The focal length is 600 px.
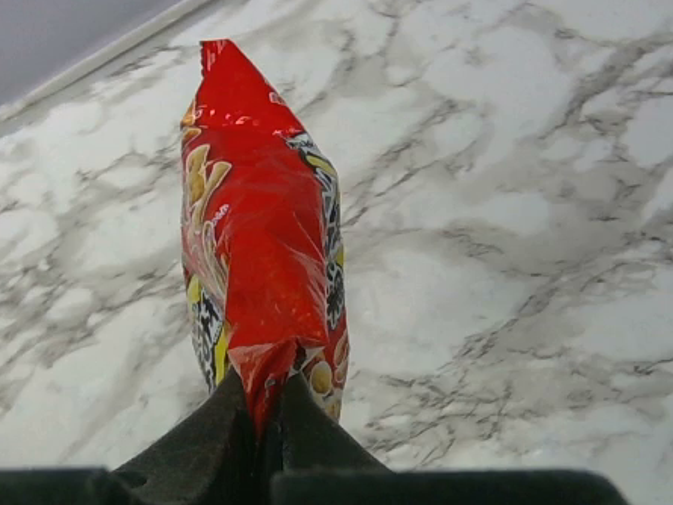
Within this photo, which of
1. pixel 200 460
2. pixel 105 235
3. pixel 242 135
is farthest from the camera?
pixel 105 235

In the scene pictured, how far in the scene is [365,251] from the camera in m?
0.408

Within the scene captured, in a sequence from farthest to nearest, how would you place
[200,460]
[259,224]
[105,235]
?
[105,235] → [259,224] → [200,460]

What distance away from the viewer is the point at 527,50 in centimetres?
43.0

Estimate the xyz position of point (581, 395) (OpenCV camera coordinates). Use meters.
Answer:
(0.141, 0.083, 0.348)

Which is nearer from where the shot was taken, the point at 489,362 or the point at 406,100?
the point at 489,362

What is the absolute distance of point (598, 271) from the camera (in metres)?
0.369

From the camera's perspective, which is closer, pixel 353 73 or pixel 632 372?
pixel 632 372

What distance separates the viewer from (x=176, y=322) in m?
0.422

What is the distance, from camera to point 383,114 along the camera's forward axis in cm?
44.0

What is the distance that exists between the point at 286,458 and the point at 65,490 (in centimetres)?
5.1

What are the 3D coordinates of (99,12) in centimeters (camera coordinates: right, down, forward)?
(-20.6, -20.7, 51.1)

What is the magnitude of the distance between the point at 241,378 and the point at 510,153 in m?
0.332

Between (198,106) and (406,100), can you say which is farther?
(406,100)

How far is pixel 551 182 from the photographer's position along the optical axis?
395 mm

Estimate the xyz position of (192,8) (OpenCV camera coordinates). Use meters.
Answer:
(-0.125, -0.211, 0.519)

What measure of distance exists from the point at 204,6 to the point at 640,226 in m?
0.382

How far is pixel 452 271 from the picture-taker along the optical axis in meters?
0.389

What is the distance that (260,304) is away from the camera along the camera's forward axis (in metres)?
0.116

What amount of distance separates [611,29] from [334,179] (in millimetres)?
344

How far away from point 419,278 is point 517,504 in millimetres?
362

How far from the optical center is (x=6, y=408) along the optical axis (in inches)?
16.95

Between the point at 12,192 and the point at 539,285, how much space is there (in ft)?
1.412
